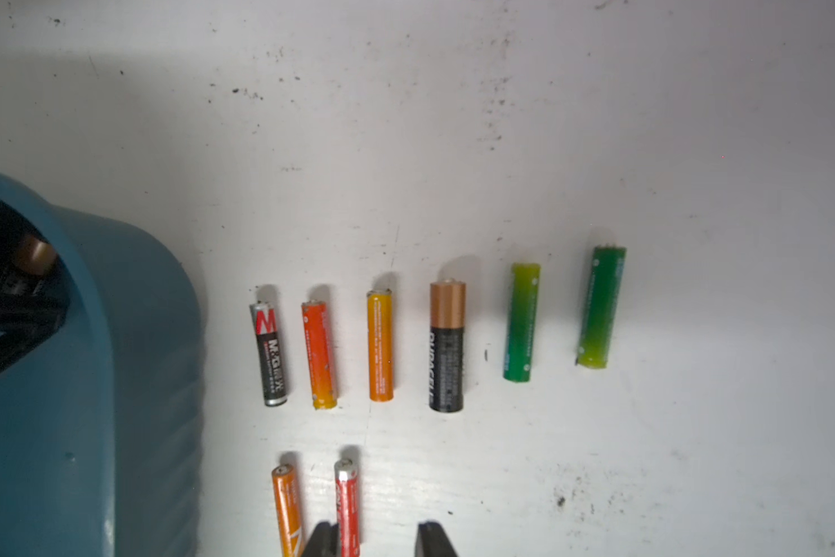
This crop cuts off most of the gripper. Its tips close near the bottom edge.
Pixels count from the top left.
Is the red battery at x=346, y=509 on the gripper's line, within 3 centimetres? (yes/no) no
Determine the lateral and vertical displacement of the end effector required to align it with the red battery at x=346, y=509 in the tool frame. Go 0.9 centimetres left and 5.2 centimetres down.
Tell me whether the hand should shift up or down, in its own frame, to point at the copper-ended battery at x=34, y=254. It's up in the gripper's frame.
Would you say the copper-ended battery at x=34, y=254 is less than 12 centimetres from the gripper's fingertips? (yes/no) no
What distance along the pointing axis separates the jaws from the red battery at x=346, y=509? I'd say 5.3 centimetres.
